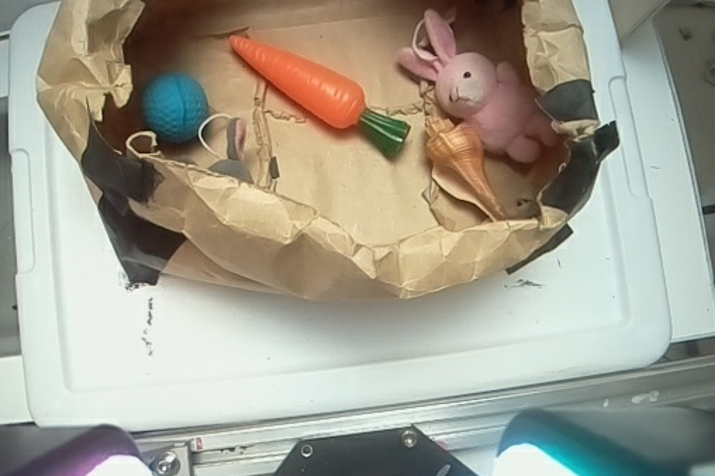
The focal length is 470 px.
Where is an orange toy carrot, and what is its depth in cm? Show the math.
Pixel: (301, 78)
Edges: (229, 44), (405, 136)
Span in pixels = sqrt((405 - 229)^2 + (136 - 44)^2) = 199 px
True span: about 12.9 cm
Distance = focal length * true span / span in pixels = 470 * 12.9 / 199 = 30.5 cm
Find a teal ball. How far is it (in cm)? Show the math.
Pixel: (172, 106)
Edges: (176, 72), (176, 142)
Span in pixels = 142 - 72 = 70 px
True span: about 4.2 cm
Distance = focal length * true span / span in pixels = 470 * 4.2 / 70 = 28.2 cm
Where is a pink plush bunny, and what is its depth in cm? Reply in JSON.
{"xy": [479, 93], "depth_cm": 26.3}
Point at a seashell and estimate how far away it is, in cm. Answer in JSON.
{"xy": [463, 162], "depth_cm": 26.6}
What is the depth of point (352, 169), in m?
0.30
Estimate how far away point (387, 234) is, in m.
0.29
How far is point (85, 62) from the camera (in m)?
0.20
